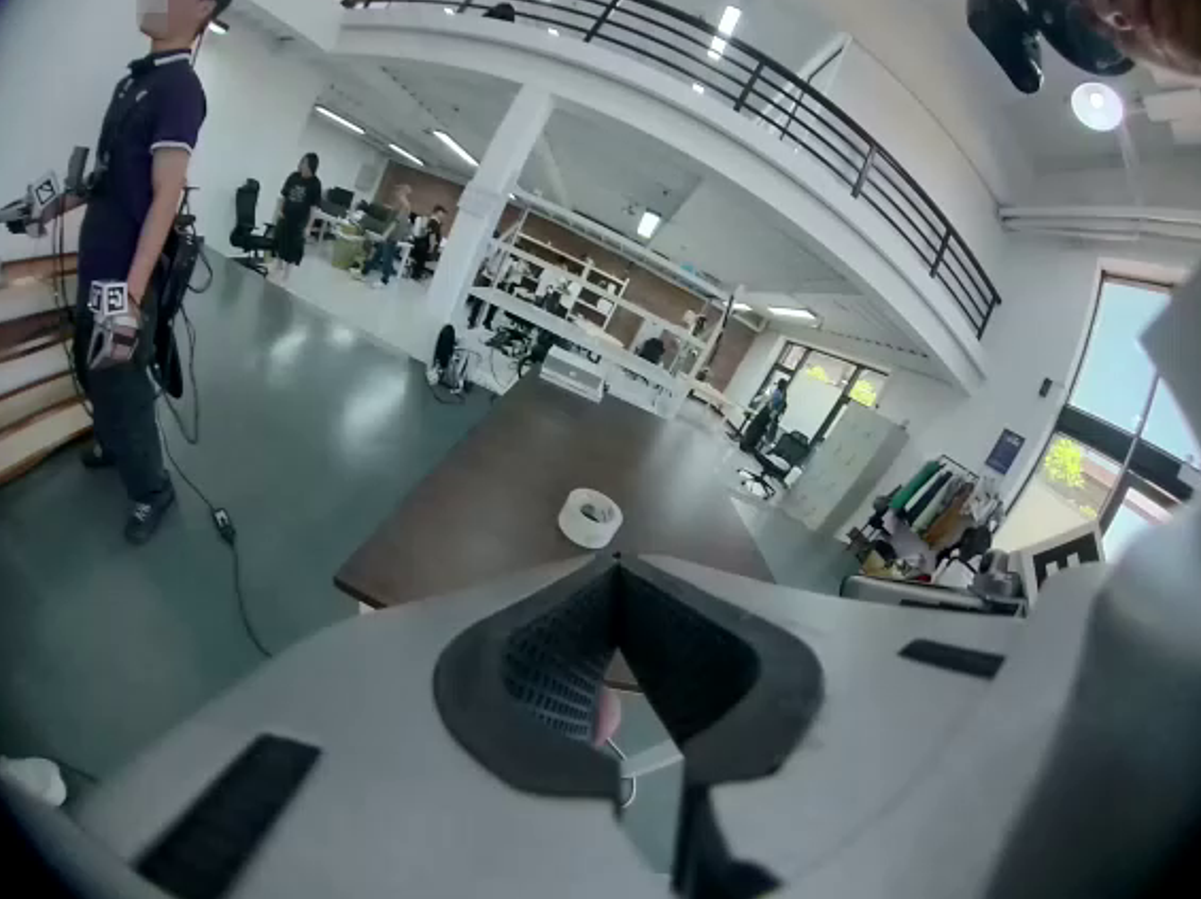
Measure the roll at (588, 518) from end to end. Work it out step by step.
True span: about 10.4 cm
Edge pixels: (563, 506), (615, 531)
Span in pixels = sqrt((615 - 563)^2 + (531 - 506)^2) = 58 px
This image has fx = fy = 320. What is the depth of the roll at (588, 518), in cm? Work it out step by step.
Depth = focal length * true span / span in pixels = 320 * 10.4 / 58 = 57.4 cm
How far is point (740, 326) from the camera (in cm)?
571.0
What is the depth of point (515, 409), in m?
0.92
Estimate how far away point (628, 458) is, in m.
0.98
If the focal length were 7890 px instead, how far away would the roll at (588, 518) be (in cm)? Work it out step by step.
Depth = focal length * true span / span in pixels = 7890 * 10.4 / 58 = 1414.8 cm
